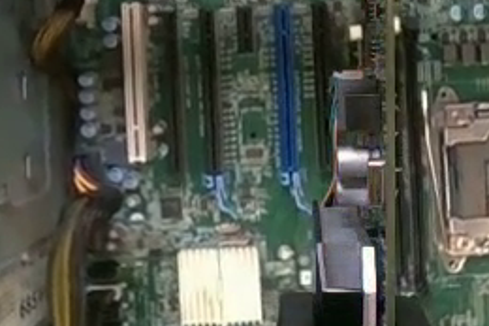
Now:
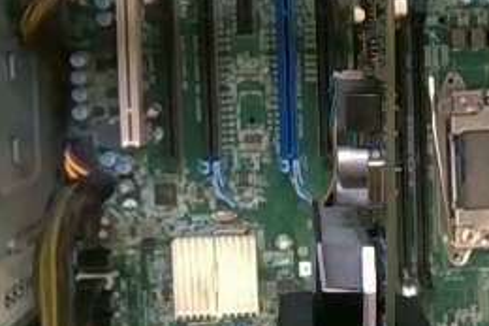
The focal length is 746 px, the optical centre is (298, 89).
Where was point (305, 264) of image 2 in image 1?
[306, 273]
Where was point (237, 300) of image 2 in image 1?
[241, 309]
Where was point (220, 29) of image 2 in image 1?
[222, 48]
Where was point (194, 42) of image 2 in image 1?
[197, 61]
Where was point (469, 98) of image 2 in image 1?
[461, 111]
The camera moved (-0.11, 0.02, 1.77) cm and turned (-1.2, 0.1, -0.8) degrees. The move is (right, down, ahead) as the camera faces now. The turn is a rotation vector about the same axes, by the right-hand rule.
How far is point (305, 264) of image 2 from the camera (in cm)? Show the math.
In image 1: (306, 273)
Lens distortion: small
Corrected for the turn = (306, 273) rotated by (1.2, -0.1, 0.8) degrees = (302, 257)
Shift in y = 257 − 264 = -7 px, too small to triangulate
Estimated depth ≈ 39.3 cm
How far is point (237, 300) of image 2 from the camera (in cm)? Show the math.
In image 1: (241, 309)
Lens distortion: small
Corrected for the turn = (241, 309) rotated by (1.2, -0.1, 0.8) degrees = (237, 291)
Shift in y = 291 − 300 = -9 px, too small to triangulate
Estimated depth ≈ 39.0 cm
